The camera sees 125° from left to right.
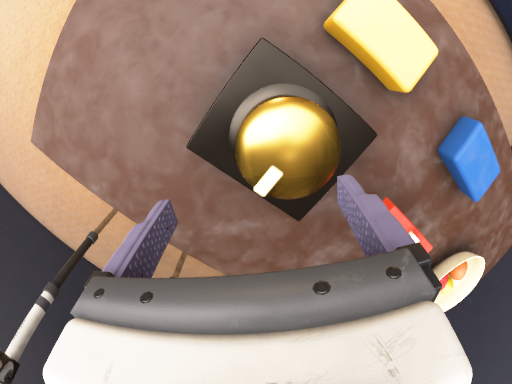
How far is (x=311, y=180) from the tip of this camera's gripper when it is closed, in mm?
68

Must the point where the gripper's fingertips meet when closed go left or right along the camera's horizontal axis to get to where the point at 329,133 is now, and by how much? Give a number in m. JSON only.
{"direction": "right", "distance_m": 0.061}

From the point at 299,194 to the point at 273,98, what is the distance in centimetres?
8.6

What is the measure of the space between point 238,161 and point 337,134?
0.087 metres

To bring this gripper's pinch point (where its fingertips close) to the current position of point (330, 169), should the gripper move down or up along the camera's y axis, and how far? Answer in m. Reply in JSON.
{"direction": "up", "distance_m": 0.025}

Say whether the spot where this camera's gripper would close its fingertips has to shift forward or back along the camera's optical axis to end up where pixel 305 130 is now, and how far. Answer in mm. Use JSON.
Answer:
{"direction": "forward", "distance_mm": 25}

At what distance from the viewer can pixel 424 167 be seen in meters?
0.295

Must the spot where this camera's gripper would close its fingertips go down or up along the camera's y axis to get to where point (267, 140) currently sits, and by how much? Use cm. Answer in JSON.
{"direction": "up", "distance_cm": 4.7}

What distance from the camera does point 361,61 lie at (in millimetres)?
230

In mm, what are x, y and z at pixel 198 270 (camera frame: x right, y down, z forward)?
(-380, 519, 1466)

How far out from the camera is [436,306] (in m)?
0.040

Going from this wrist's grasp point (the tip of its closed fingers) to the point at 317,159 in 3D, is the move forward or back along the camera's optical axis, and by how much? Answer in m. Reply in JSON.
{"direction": "forward", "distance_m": 0.036}

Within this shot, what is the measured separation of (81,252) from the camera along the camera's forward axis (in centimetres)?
75.0

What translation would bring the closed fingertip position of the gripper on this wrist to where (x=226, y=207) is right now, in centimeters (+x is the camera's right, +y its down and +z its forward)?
(-4.0, 1.6, 18.1)

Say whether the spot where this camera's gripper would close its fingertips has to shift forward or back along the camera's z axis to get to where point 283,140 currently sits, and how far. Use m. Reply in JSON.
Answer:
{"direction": "forward", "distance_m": 0.030}

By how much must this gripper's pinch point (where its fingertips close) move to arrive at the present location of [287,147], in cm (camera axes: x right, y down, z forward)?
(2.7, -4.1, 3.2)

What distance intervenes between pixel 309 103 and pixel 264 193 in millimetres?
84

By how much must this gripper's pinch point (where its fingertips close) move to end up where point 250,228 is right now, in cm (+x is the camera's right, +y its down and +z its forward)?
(-0.6, 4.9, 19.6)

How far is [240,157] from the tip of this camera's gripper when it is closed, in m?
0.055

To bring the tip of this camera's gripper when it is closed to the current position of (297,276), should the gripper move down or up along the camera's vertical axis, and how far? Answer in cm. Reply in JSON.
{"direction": "down", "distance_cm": 1.7}
